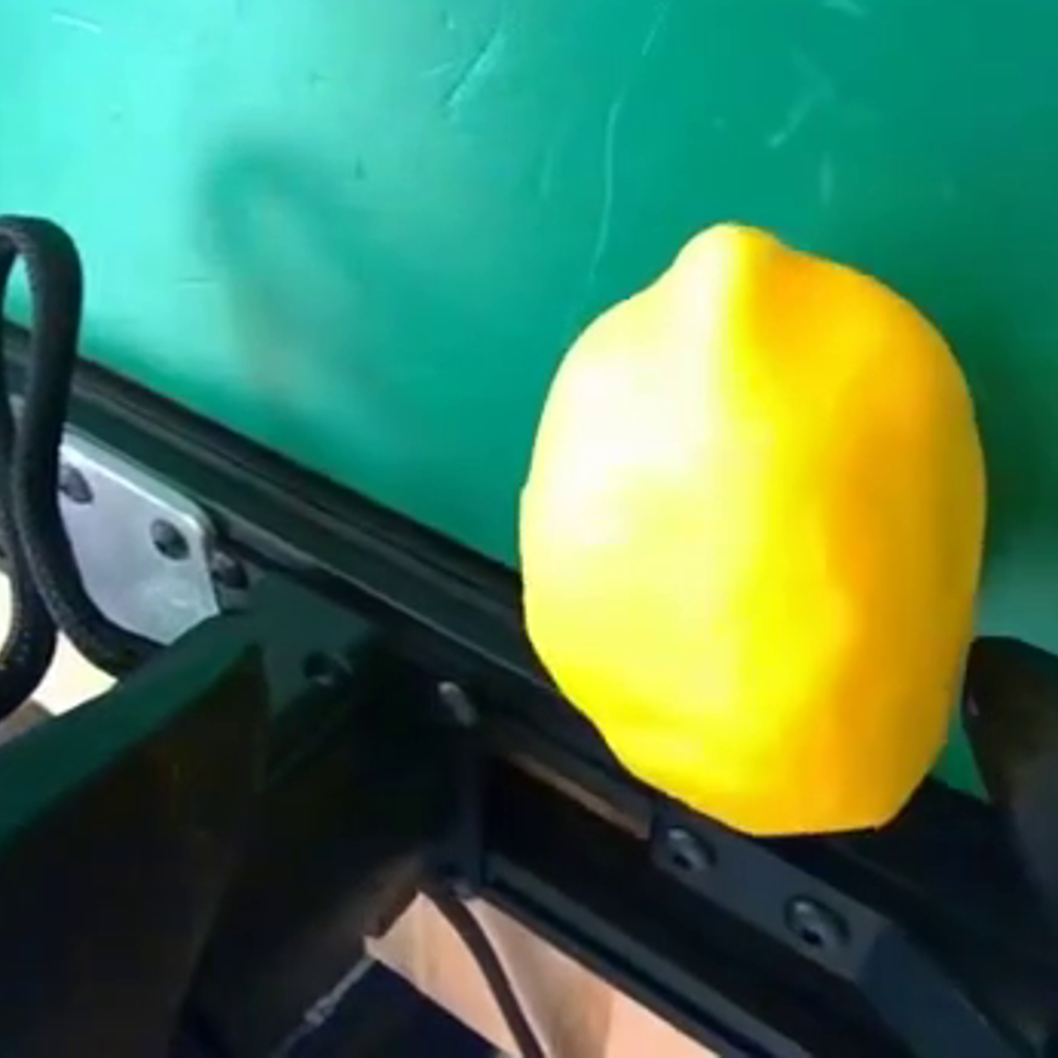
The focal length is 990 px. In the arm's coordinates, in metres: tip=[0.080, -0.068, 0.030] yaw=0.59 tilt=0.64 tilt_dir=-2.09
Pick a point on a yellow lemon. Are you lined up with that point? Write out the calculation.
Yellow lemon: at (753, 506)
Spot straight below the gripper: (630, 689)
Gap right in the image ≈ 0.009 m
Gap up in the image ≈ 0.025 m
Image right, in the arm's axes = (cos(yaw), sin(yaw)) = (cos(0.59), sin(0.59)) = (0.831, 0.556)
Image up, in the arm's axes = (-sin(yaw), cos(yaw)) = (-0.556, 0.831)
Move = gap right × image right + gap up × image up = 0.009 × (0.831, 0.556) + 0.025 × (-0.556, 0.831) = (-0.006, 0.026) m
Goal = tip + move = (0.080, -0.068) + (-0.006, 0.026) = (0.074, -0.042) m
Length of the move = √((-0.006)² + 0.026²) = 0.027 m
Lined up (within 0.02 m)? 0.027 ≥ 0.02, so no
